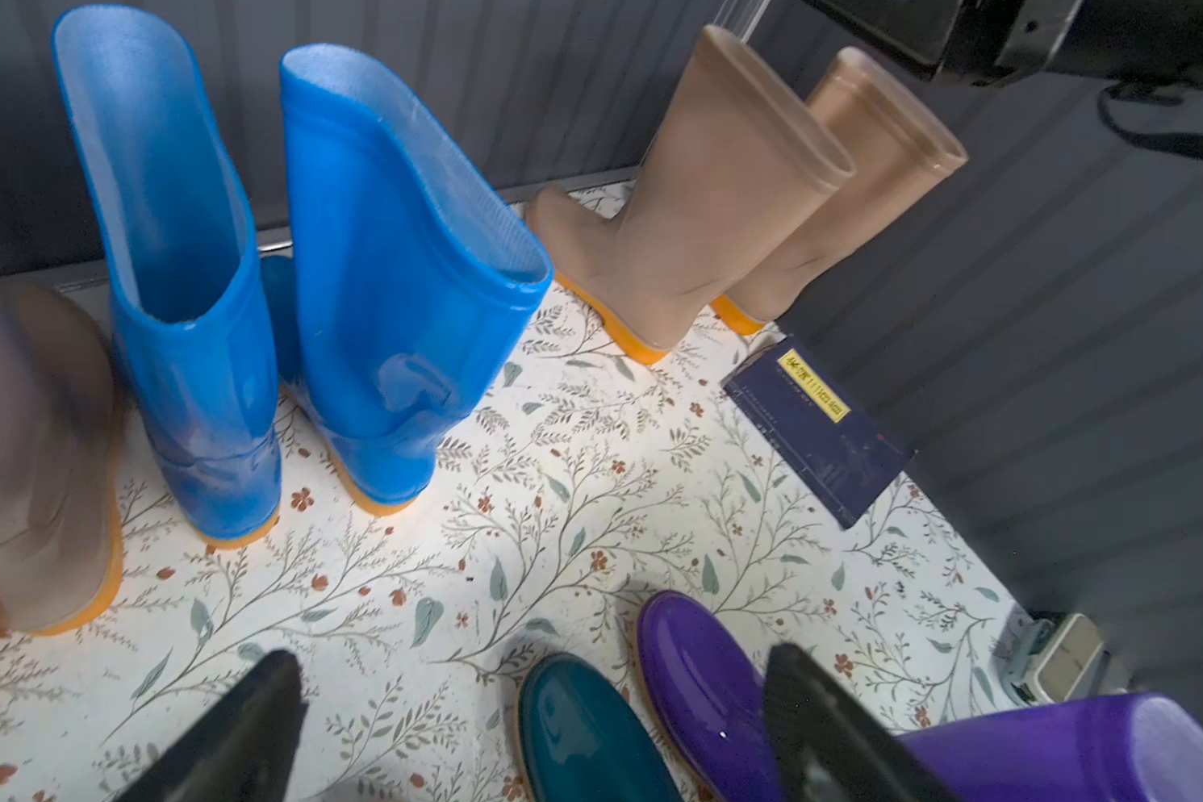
wondering how long the bright blue boot at pixel x=160, y=343 is
Use inches. No need to be exact. Answer in JSON. -> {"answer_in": 11}
Measure the bright blue boot at pixel x=160, y=343 to the dark teal rain boot at pixel x=596, y=774, straight line. Use inches. No need to be exact. Answer in JSON. -> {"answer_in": 13}
